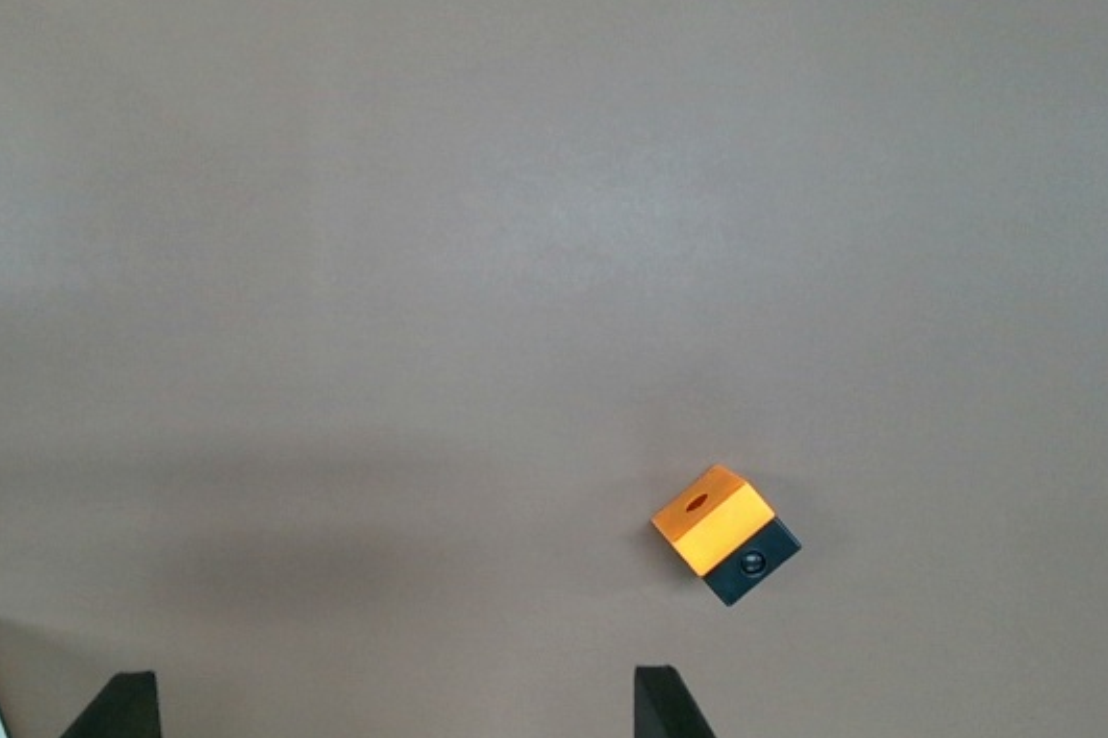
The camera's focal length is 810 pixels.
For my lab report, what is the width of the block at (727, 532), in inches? 3.5 inches
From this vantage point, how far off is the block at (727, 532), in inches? 23.0 inches
